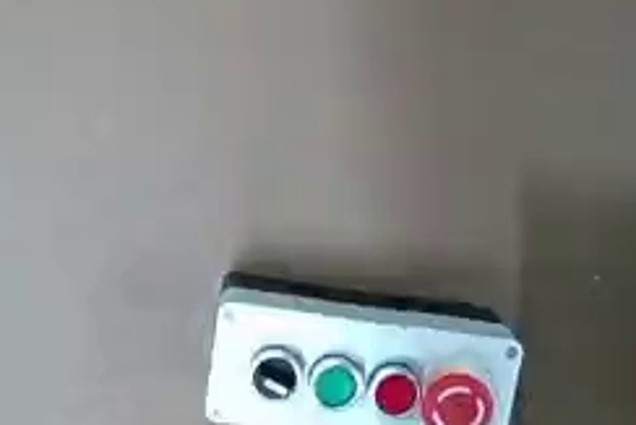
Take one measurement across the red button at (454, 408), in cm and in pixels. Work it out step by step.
Actual size ~ 3.8 cm
Opposite edges: (423, 408), (493, 408)
Size in the image = 493 - 423 = 70 px
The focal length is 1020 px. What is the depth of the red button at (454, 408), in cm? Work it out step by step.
Distance = focal length * actual size / size in the image = 1020 * 3.8 / 70 = 55.4 cm
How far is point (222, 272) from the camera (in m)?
0.620
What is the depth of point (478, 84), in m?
0.596
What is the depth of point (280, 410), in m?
0.561
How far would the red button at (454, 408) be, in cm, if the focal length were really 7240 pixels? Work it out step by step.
Distance = focal length * actual size / size in the image = 7240 * 3.8 / 70 = 393.0 cm
